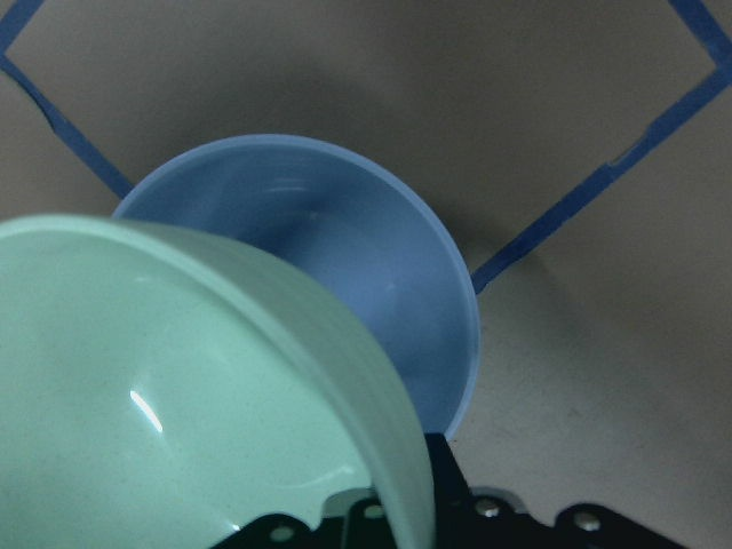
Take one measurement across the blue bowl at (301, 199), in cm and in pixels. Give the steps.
Actual span ≈ 12.5 cm
Opposite edges: (190, 151), (478, 351)
Apparent span = sqrt((478 - 190)^2 + (351 - 151)^2) = 351 px
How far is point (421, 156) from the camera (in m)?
0.244
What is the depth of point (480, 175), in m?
0.244
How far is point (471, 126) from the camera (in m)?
0.239
